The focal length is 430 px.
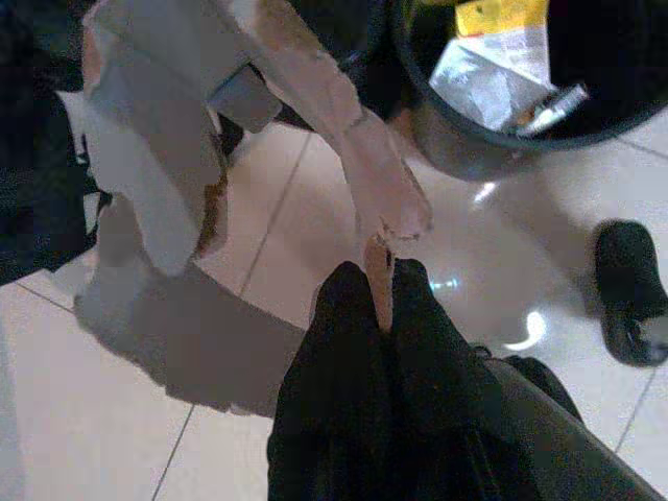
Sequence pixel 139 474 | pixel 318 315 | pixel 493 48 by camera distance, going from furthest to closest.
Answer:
pixel 139 474, pixel 493 48, pixel 318 315

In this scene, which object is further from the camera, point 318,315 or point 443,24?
point 443,24

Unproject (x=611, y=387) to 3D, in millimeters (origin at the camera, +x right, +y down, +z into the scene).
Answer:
(376, 190, 581)

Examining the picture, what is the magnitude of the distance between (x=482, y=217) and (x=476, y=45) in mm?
231

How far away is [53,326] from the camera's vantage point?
0.689 m

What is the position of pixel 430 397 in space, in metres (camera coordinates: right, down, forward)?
(0.013, 0.021, 0.061)

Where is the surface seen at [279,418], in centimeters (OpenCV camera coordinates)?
(-0.9, 2.5, 6.2)

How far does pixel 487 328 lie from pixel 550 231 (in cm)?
16.3

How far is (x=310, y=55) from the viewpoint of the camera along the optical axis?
77mm

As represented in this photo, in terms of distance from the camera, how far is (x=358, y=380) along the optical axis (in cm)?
6.2

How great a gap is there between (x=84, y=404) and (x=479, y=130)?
720 millimetres

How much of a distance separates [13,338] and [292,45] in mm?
841

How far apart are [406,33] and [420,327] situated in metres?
0.393

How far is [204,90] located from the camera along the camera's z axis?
0.129 m

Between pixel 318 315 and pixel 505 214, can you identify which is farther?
pixel 505 214

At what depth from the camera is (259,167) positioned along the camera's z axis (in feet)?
2.108

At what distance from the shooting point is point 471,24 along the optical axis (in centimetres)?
48.0

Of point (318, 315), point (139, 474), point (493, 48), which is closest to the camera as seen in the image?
point (318, 315)

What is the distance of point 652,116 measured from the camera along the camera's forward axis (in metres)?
0.342

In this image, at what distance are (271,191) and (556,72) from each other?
1.316ft

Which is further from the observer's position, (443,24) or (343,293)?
(443,24)

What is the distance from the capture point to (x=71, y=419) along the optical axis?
2.289 feet

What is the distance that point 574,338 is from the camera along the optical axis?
589 millimetres
